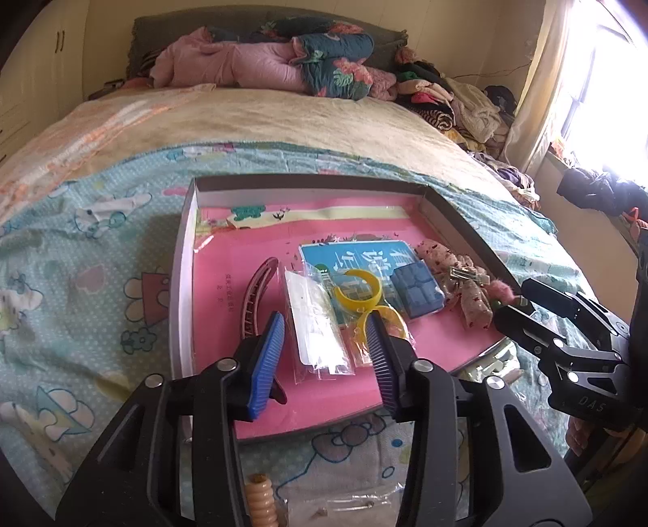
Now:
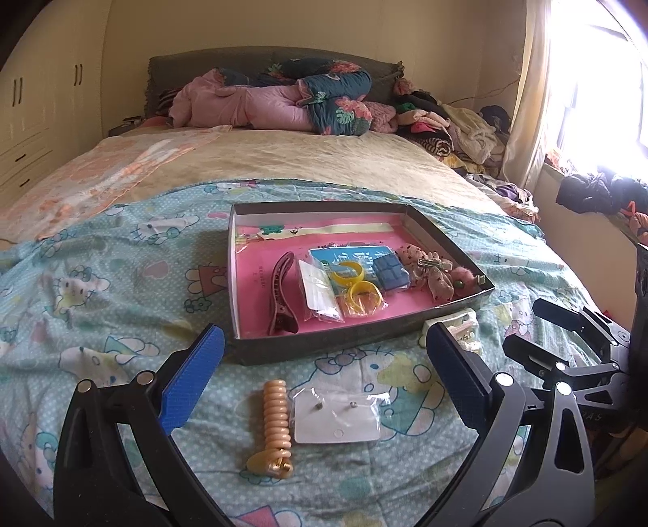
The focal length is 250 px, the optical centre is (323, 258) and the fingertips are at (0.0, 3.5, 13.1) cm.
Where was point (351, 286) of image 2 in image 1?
[364, 313]
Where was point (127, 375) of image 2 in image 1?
[63, 454]
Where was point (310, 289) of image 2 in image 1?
[304, 325]
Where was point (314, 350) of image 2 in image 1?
[311, 428]
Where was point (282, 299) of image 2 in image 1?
[257, 339]
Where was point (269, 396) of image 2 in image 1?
[252, 506]
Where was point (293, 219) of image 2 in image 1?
[278, 197]
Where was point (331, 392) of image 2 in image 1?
[337, 490]
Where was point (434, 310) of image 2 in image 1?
[480, 356]
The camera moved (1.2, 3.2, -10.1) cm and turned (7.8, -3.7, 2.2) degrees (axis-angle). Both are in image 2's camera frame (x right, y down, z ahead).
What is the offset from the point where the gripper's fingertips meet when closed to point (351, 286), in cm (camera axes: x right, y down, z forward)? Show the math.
Match in image 1: (364, 313)
Lens distortion: small
With the camera's turn undone = (364, 313) rotated by (-7.8, 3.7, -2.2) degrees = (386, 349)
Parallax in y = 349 − 286 = 63 px
Pixels from centre = 349 − 258 = 91 px
Depth = (focal length × move down − pixels from centre × move ahead) ÷ parallax = (250 × 3.2 − 91 × (-10.1)) ÷ 63 = (800 − (-919.1)) ÷ 63 = 1719.1 ÷ 63 = 27.3 cm
Right of the camera = (x − centre x) × depth ÷ focal length = (351 − 323) × 27.3 ÷ 250 = 3.1 cm
Down from the camera = (y − centre y) × depth ÷ focal length = (286 − 258) × 27.3 ÷ 250 = 3.1 cm
From the fingertips = (right, down, depth) − fingertips = (3.1, 3.1, 27.3) − (0.0, 3.5, 13.1) = (3.1, -0.4, 14.2) cm
Between the fingers? no
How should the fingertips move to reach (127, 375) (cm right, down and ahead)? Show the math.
Match in image 1: (63, 454)
Lens distortion: too large to triangulate
Estimated depth ≈ 13.8 cm
Right of the camera ≈ -15.8 cm
Down from the camera ≈ 9.4 cm
From the fingertips = (right, down, depth) − fingertips = (-15.8, 9.4, 13.8) − (0.0, 3.5, 13.1) = (-15.8, 5.9, 0.7) cm
Between the fingers? no
